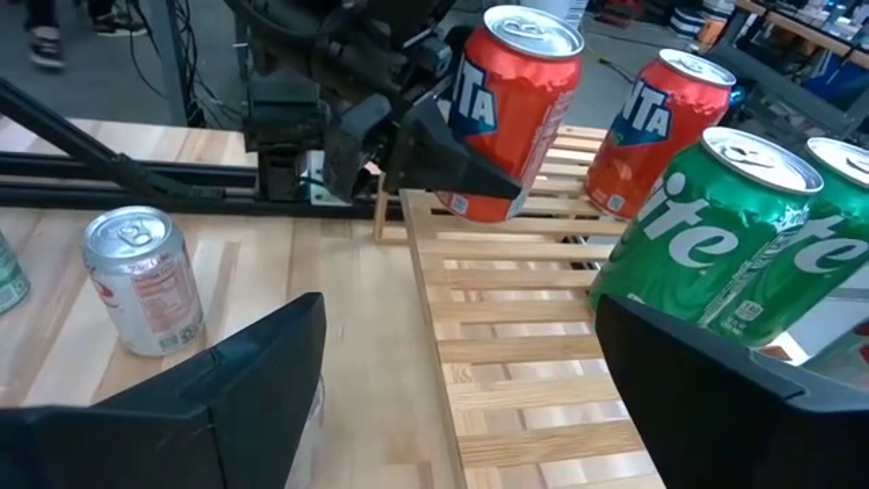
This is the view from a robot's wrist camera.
Question: is the green can @ (723, 215) down or up from the red can @ (518, 76) in the frame
Answer: down

Question: Looking at this photo, which direction (right or left) should the gripper shift to avoid the green can @ (723, 215)?
Answer: left

Question: To get the red can @ (518, 76) over to the green can @ (723, 215), would it have to go right or left in the image?
Answer: right

